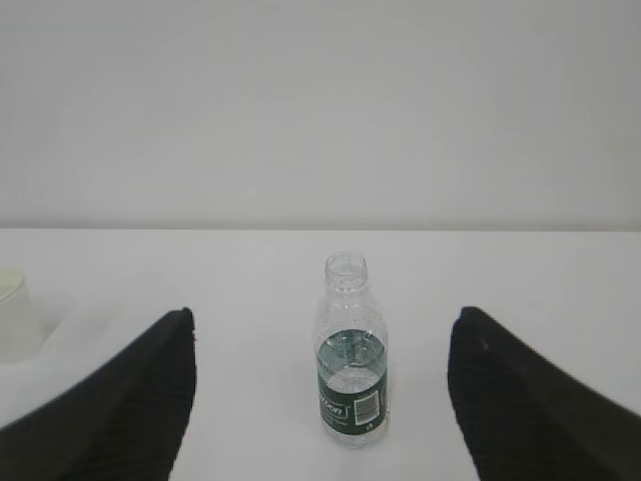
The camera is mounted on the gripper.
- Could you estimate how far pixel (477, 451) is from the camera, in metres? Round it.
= 0.10
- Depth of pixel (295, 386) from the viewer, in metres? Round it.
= 0.46
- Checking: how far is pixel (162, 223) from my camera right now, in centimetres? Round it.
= 73
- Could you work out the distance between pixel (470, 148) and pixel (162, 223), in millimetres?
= 448
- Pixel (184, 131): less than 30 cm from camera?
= nope
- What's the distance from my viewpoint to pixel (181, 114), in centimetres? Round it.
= 63
